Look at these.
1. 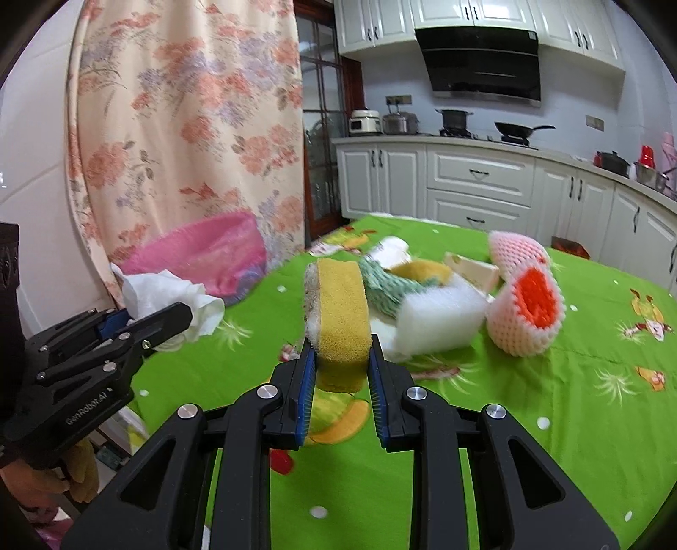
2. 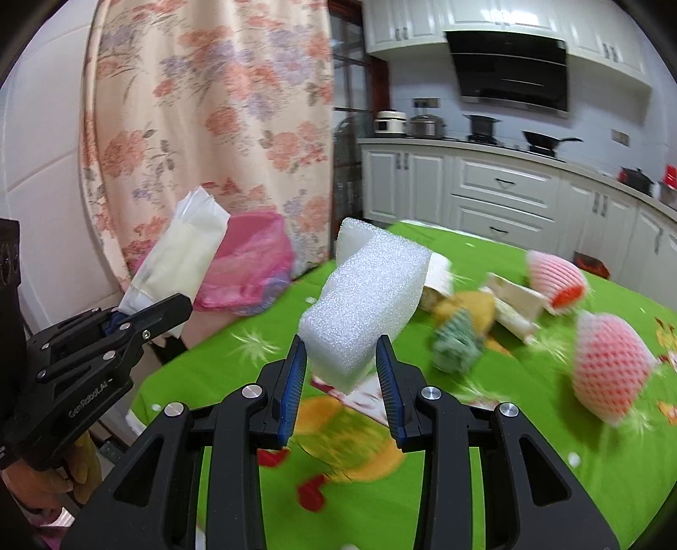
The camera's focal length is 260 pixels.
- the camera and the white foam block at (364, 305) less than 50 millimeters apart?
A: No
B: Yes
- A: No
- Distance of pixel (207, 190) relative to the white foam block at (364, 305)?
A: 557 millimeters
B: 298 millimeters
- A: 557 millimeters
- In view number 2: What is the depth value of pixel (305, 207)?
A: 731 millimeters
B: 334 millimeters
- A: 731 millimeters
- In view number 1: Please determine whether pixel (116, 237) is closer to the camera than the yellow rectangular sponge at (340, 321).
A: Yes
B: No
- B: No
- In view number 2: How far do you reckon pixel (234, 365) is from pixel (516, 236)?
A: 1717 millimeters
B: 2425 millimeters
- A: 1717 millimeters
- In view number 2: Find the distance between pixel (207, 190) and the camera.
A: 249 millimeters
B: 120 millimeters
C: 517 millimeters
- C: 517 millimeters
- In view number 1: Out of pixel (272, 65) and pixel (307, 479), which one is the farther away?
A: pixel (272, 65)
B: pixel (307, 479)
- A: pixel (272, 65)
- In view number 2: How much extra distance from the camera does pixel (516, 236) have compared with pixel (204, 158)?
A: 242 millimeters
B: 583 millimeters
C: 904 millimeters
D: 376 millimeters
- C: 904 millimeters
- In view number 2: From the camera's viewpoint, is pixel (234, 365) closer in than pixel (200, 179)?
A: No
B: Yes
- B: Yes
